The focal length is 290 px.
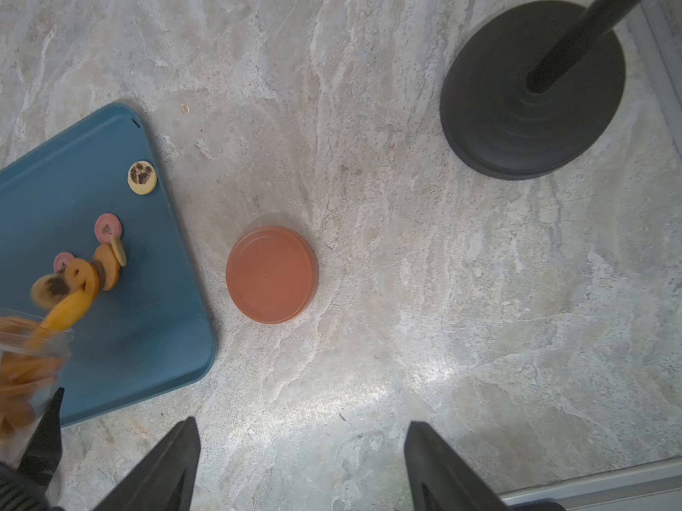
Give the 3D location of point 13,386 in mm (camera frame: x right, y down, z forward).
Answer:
(-237, 87, 170)

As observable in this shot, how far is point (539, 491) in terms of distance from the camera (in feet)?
0.751

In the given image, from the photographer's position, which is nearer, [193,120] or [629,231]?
[629,231]

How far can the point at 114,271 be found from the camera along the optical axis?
0.259 m

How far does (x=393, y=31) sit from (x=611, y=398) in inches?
12.73

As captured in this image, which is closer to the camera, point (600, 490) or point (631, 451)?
point (600, 490)

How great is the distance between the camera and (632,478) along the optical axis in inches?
9.65

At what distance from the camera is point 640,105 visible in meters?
0.248

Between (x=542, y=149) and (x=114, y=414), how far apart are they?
0.462 meters

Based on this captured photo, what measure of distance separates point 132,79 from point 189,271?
192mm

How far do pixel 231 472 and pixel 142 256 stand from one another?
0.738ft

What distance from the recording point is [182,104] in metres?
0.270

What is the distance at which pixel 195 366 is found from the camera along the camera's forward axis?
10.57 inches

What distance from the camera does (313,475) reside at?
0.264 metres

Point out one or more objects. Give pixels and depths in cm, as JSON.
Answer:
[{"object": "tray", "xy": [15, 199], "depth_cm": 27.8}]

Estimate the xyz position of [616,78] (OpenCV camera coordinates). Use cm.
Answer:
(18.6, -11.3, 23.5)

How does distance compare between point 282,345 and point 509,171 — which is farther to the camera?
point 282,345

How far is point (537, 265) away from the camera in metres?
0.252
